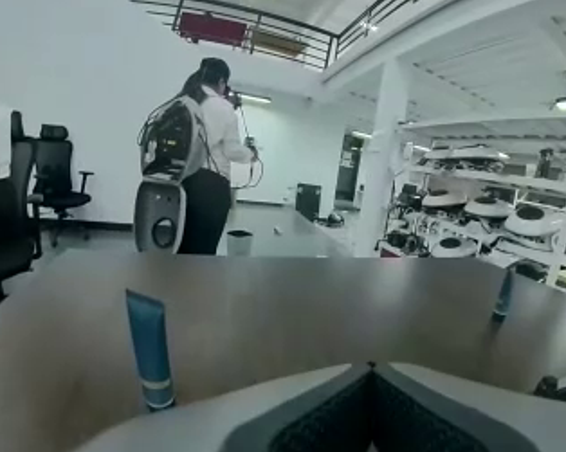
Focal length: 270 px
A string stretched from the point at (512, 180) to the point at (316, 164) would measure 4.97 m.
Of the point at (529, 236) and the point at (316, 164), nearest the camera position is the point at (529, 236).
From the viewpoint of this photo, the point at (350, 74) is 3.61 m away.
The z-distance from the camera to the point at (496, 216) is 1.53 m.
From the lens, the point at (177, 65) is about 3.07 m away.
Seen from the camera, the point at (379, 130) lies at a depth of 2.76 m.
